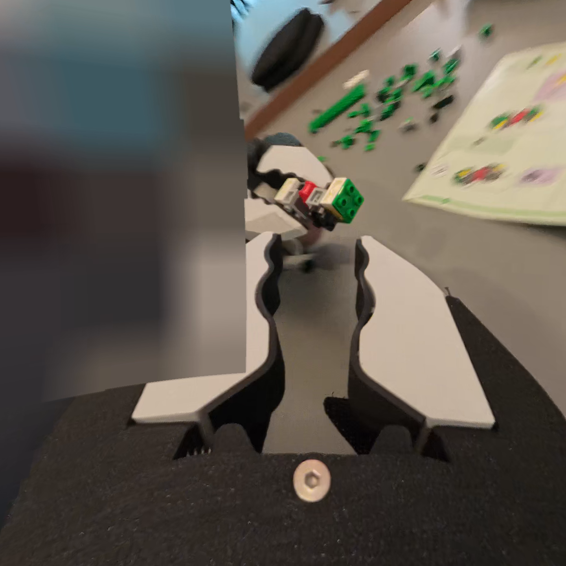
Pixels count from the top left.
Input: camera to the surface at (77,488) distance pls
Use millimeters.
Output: 58 mm
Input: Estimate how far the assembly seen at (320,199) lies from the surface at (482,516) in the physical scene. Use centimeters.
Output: 13.3 cm
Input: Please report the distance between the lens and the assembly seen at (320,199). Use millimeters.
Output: 154 mm
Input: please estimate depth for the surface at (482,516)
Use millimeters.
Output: 45 mm
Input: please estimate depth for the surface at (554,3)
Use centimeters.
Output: 26.3 cm
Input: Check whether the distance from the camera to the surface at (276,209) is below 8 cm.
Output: no
